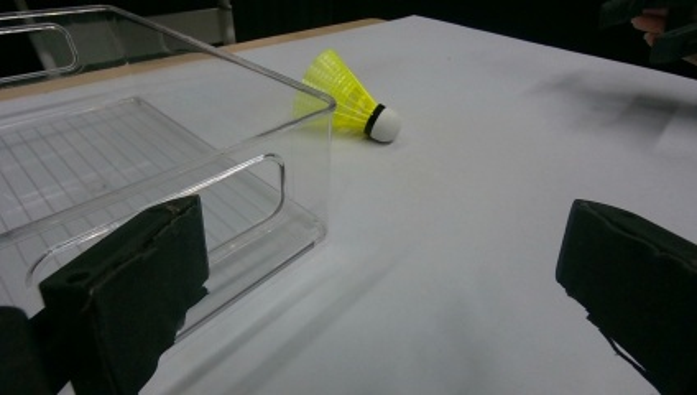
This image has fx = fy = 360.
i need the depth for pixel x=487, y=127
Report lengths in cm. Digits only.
32.8

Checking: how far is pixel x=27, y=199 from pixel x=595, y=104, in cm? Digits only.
51.0

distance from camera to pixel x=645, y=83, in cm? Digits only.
45.7

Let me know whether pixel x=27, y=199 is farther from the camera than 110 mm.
Yes.

